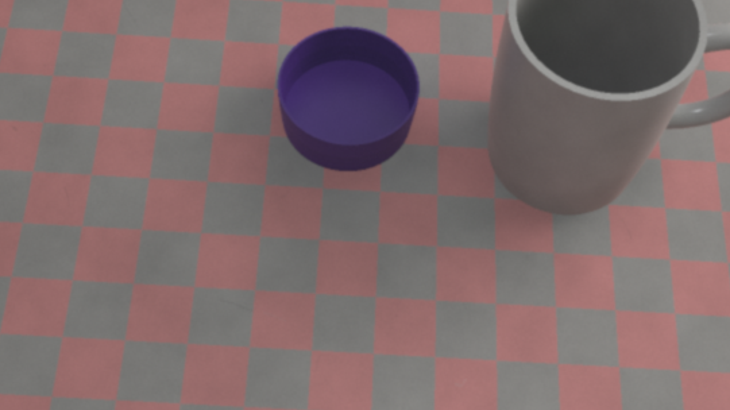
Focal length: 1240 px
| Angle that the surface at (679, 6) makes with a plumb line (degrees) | 0° |
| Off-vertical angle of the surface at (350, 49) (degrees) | 4° |
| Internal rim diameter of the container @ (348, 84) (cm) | 5.5cm |
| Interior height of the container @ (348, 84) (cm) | 2.1cm |
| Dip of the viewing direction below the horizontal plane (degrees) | 62° |
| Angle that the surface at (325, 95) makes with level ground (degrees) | 0° |
